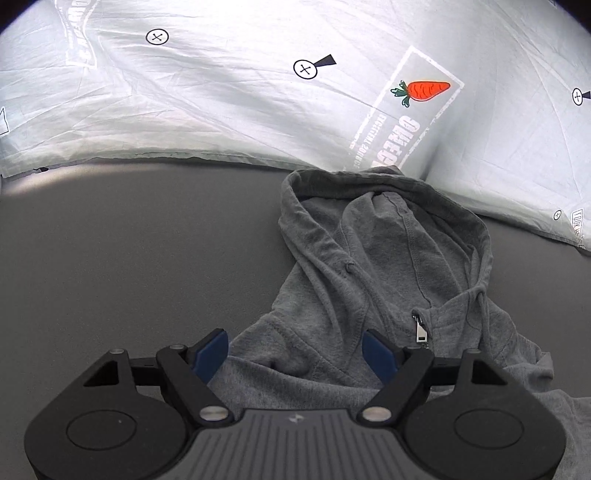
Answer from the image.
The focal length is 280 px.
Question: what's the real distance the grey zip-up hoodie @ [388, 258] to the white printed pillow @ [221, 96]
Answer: approx. 27.6 centimetres

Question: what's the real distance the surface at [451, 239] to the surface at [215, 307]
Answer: approx. 27.8 centimetres

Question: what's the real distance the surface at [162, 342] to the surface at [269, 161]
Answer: approx. 26.8 centimetres

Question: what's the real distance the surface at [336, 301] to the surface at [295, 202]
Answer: approx. 10.5 centimetres

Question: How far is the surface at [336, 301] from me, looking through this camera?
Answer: approx. 20.2 centimetres

